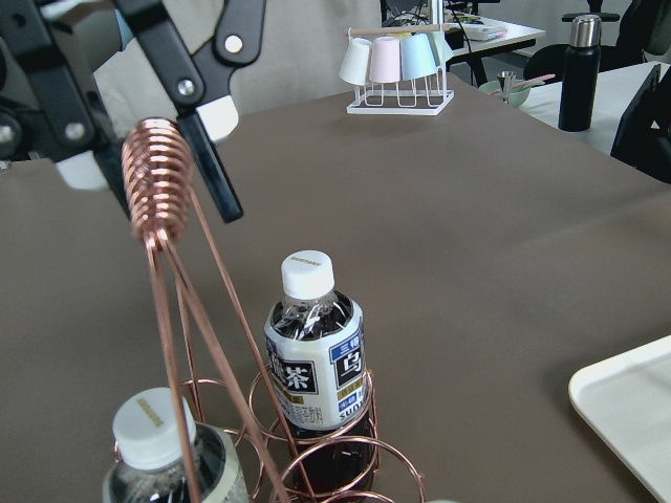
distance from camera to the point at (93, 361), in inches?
22.2

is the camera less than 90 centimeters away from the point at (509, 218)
yes

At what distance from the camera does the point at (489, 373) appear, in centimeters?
46.5

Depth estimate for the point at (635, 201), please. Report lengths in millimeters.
671

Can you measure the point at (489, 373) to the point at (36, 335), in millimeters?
553

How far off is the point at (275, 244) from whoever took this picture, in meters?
0.720

